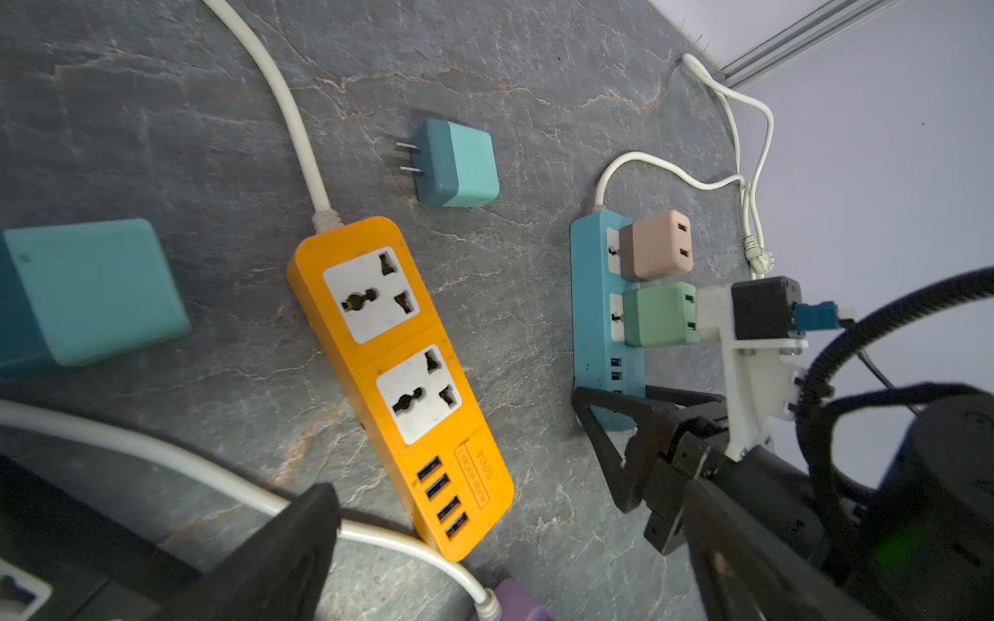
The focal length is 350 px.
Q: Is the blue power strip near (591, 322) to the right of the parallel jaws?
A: Yep
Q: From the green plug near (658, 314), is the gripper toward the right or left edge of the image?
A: left
